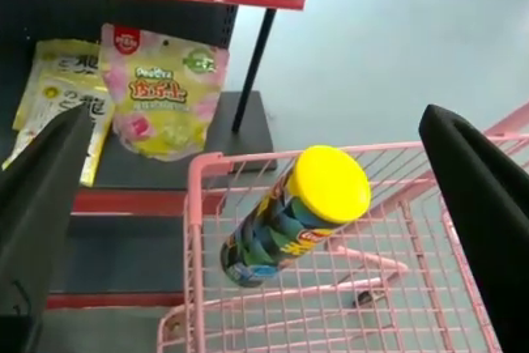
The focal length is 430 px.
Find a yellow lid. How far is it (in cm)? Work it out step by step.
Location: (331, 186)
Edge pixels: (300, 155), (363, 214)
Size in pixels = √((363 - 300)² + (214 - 155)²) = 86 px
True size ≈ 6.8 cm
Depth = focal length × true size / size in pixels = 430 × 6.8 / 86 = 34.0 cm
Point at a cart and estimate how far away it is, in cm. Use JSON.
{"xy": [374, 298], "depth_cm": 101.9}
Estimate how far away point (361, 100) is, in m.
1.64
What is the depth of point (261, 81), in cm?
159.8
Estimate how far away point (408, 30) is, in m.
1.91
